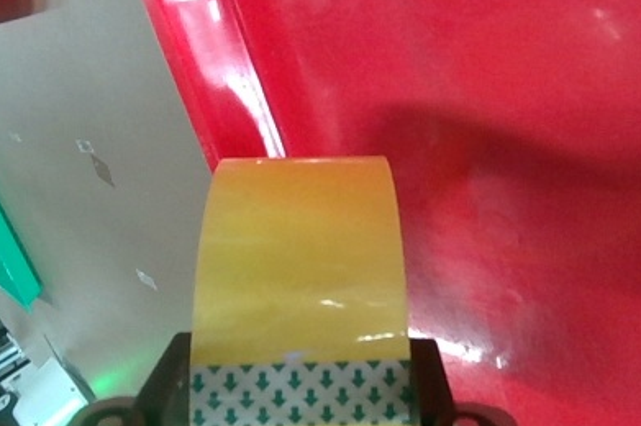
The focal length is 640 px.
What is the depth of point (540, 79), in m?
0.183
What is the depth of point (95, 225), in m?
0.598
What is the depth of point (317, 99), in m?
0.263
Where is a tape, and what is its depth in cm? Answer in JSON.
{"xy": [299, 302], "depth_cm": 14.6}
